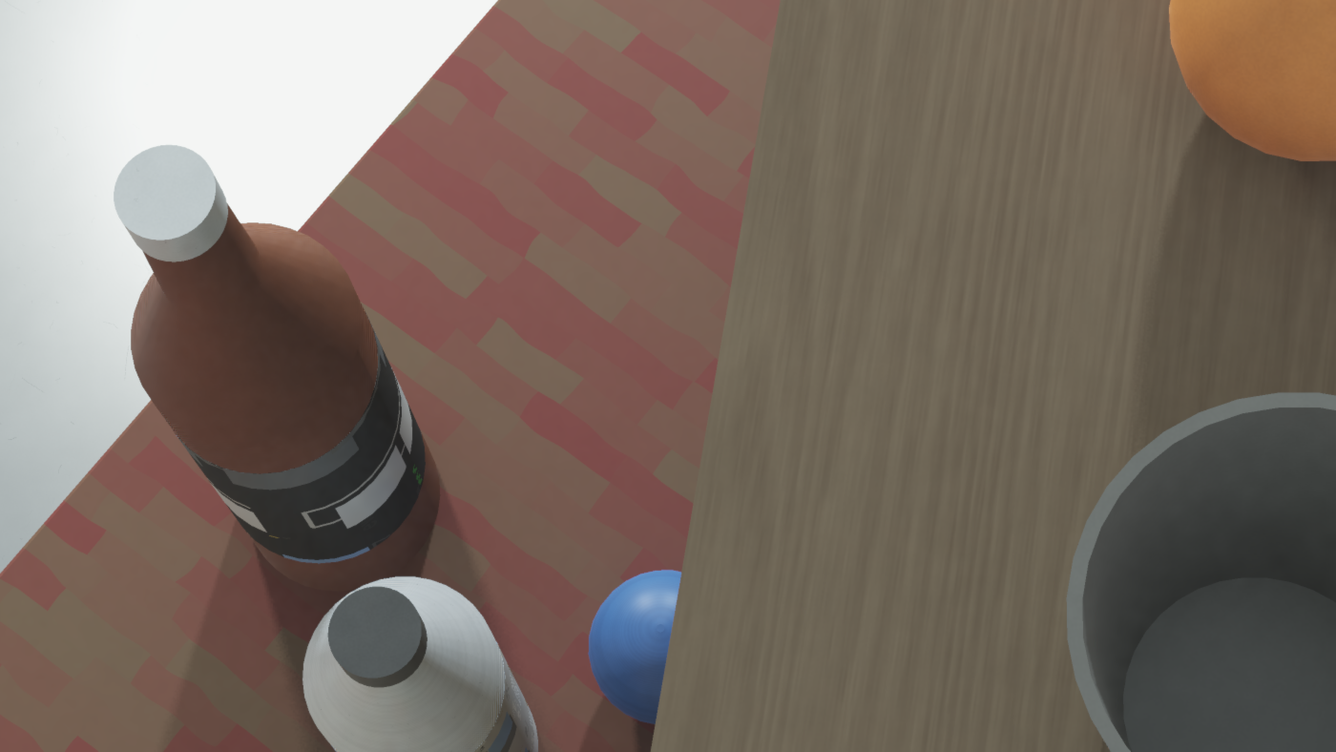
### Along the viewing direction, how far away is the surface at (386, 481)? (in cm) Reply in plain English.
It's about 103.4 cm away.

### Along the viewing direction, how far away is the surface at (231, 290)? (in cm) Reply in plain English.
It's about 88.3 cm away.

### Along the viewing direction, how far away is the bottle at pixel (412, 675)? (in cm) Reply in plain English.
It's about 93.6 cm away.

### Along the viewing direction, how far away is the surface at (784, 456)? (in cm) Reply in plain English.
It's about 64.7 cm away.

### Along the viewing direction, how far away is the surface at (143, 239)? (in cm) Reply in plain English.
It's about 83.8 cm away.

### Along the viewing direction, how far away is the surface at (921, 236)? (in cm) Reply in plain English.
It's about 66.3 cm away.

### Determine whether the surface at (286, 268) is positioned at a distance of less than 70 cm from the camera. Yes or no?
No.

